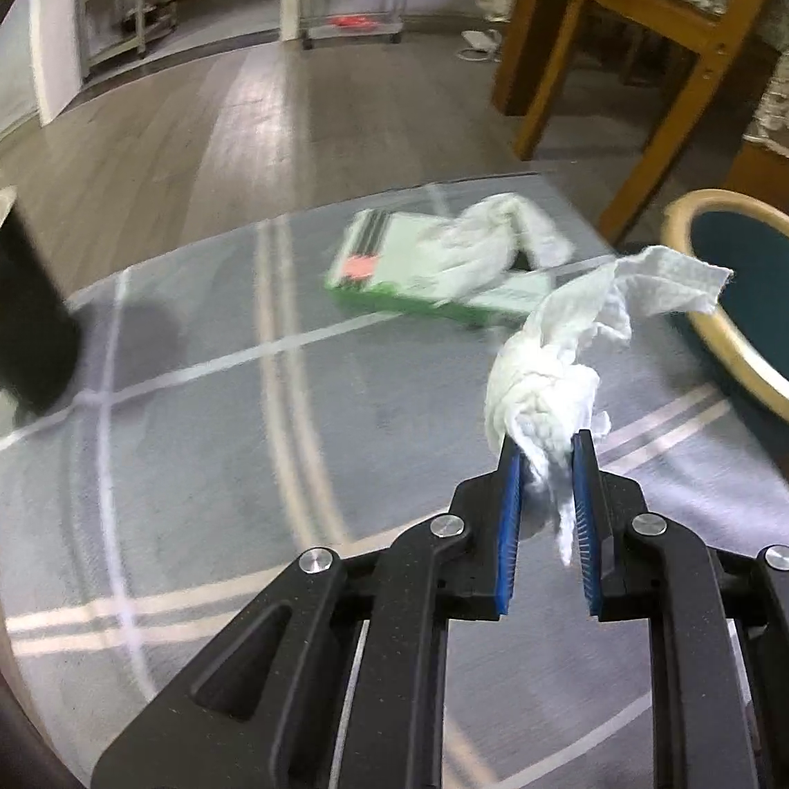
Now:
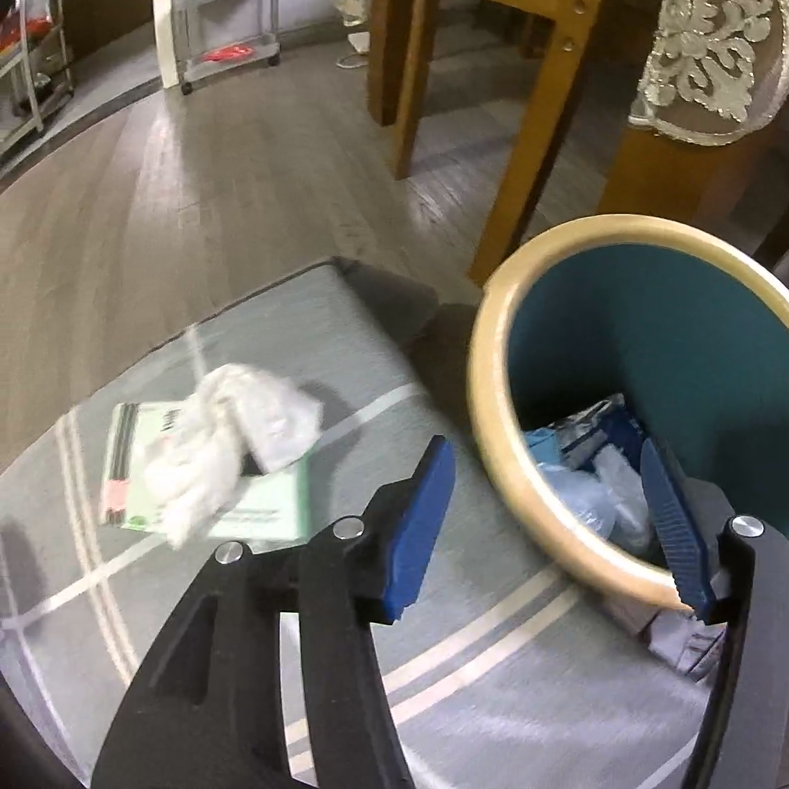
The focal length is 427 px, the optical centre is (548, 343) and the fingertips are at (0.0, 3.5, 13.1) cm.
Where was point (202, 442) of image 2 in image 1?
[483, 235]
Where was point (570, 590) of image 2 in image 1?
[724, 401]
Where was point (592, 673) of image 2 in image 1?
[741, 466]
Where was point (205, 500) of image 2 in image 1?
[479, 272]
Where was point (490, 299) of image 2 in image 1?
[677, 216]
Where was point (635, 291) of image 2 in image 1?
[743, 256]
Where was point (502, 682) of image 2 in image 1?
[685, 455]
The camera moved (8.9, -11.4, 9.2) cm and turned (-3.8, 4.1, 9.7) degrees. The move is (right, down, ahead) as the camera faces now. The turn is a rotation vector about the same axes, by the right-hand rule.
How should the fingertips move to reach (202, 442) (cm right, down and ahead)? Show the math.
Match in image 1: (483, 235)
Lens distortion: too large to triangulate
Depth ≈ 13.8 cm
Right of the camera ≈ -15.2 cm
Down from the camera ≈ 4.4 cm
From the fingertips = (right, down, depth) - fingertips = (-15.2, 4.4, 13.8) - (0.0, 3.5, 13.1) = (-15.2, 0.9, 0.7) cm
Would the fingertips close on that exact spot? no
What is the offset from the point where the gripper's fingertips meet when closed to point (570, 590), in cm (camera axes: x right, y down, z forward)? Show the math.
Match in image 1: (724, 401)
Lens distortion: too large to triangulate
Depth ≈ 17.5 cm
Right of the camera ≈ 1.0 cm
Down from the camera ≈ 11.5 cm
From the fingertips = (right, down, depth) - fingertips = (1.0, 11.5, 17.5) - (0.0, 3.5, 13.1) = (1.0, 8.0, 4.4) cm
Would the fingertips close on that exact spot? no
